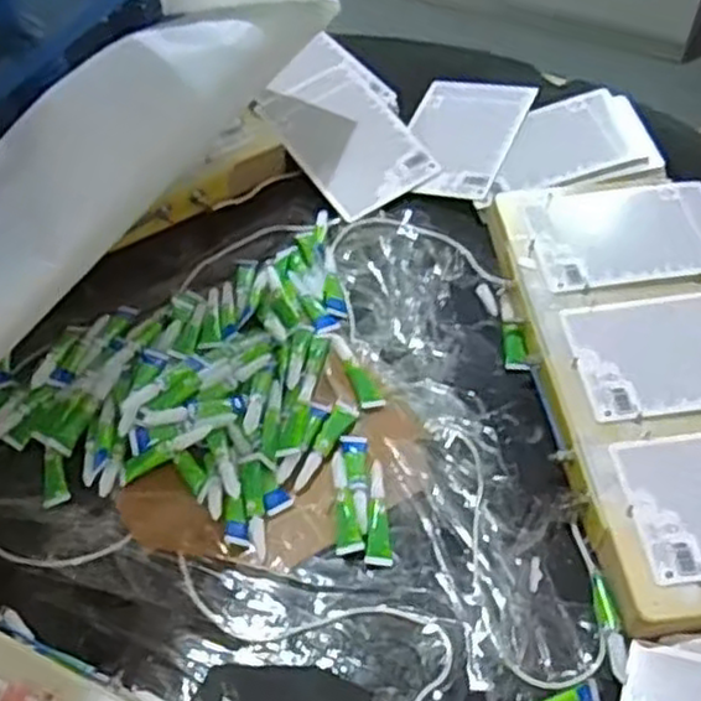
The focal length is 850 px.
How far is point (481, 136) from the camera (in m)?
0.85
